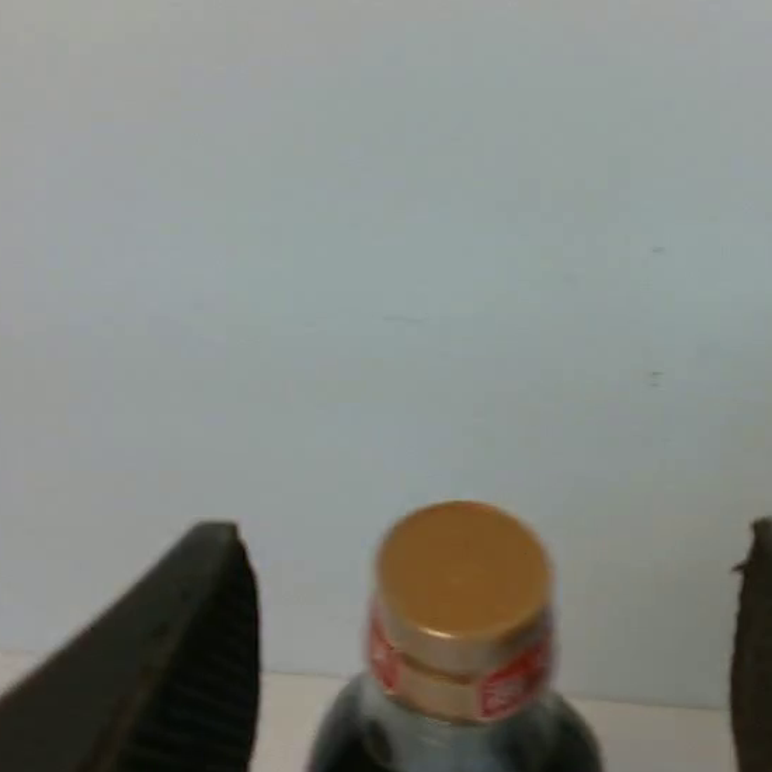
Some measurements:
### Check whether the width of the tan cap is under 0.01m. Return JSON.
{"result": false}

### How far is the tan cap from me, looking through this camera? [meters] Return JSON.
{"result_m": 0.217}

